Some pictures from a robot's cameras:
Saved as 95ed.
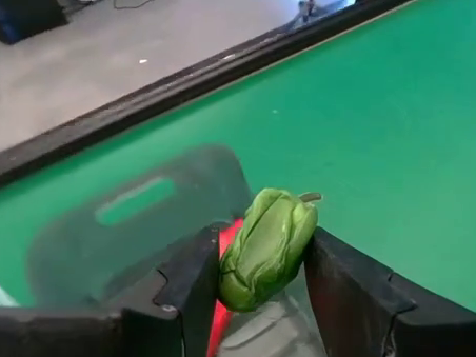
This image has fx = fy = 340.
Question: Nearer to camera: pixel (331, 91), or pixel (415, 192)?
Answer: Pixel (415, 192).

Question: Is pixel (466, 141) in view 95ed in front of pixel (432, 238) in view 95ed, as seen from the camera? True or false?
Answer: False.

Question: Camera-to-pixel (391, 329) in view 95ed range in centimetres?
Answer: 5.9 cm.

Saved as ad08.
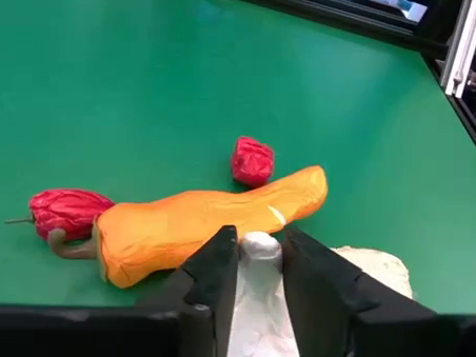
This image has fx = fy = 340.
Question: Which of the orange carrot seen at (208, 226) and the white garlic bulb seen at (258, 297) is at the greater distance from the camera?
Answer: The orange carrot.

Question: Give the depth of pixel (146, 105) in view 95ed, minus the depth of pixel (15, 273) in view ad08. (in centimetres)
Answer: 22.5 cm.

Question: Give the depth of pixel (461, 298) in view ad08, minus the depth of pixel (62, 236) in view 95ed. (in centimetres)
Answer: -9.4 cm.

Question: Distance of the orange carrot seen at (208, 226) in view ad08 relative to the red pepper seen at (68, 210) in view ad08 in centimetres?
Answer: 6.2 cm.

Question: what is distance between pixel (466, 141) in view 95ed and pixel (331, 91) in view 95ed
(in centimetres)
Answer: 13.5 cm.

